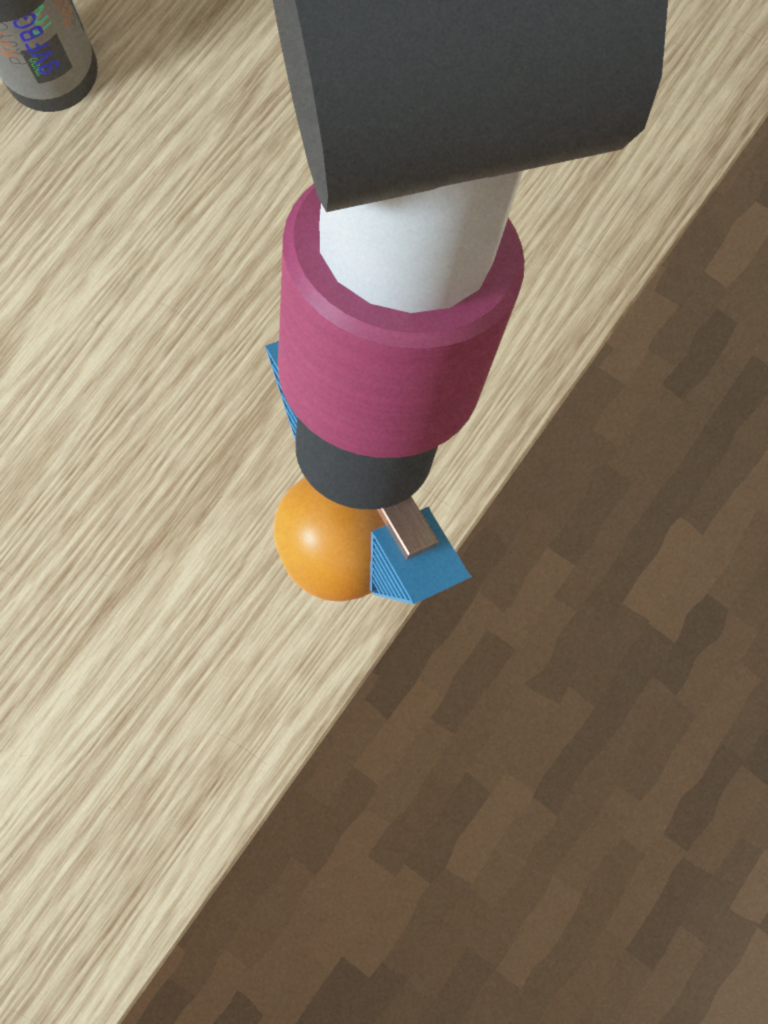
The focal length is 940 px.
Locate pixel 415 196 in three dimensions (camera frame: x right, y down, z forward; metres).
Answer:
(0.008, -0.076, 0.227)

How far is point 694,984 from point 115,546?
1261 millimetres

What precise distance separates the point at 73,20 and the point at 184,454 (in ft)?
0.89

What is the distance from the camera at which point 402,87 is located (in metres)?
0.19

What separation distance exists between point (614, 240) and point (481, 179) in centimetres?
43.3

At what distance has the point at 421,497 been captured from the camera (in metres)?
0.60

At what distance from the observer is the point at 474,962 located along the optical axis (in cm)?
141.7

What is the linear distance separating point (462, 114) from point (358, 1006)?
1.46 m

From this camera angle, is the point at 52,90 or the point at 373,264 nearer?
the point at 373,264

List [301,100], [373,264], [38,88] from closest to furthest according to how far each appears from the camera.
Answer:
[301,100]
[373,264]
[38,88]

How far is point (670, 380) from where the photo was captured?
5.077 feet

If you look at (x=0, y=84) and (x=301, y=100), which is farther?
(x=0, y=84)

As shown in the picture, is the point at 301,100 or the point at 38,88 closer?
the point at 301,100

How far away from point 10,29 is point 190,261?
16.1 centimetres

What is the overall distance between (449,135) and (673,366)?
1438mm

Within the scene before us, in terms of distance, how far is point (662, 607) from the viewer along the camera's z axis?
4.915 ft

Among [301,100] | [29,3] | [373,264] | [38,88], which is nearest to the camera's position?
[301,100]

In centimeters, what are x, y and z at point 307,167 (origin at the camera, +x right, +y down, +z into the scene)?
(-5.1, -22.8, 62.3)

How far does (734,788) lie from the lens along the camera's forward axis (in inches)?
57.69

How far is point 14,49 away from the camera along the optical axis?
555 millimetres

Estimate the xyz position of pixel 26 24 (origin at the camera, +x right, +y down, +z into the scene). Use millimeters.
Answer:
(-204, -278, 538)

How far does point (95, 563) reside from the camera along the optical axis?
0.58 metres

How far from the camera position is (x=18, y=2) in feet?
1.71
